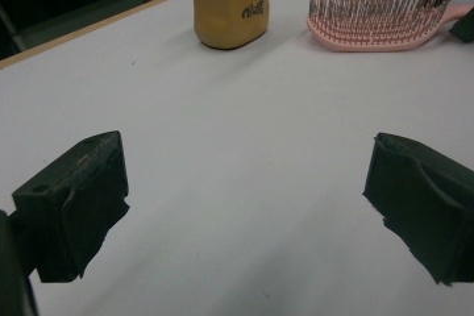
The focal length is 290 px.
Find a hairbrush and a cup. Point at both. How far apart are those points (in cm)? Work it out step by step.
Hairbrush: at (377, 25), depth ≈ 26.3 cm
Cup: at (232, 23), depth ≈ 28.0 cm
Difference across the image ≈ 13.5 cm
Depth difference = 28.0 - 26.3 = 1.7 cm
Straight-line distance = sqrt(difference across the image^2 + depth difference^2) = sqrt(13.5^2 + 1.7^2) = 13.6 cm
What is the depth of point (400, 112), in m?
0.200
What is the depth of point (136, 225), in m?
0.158
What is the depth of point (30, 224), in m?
0.065
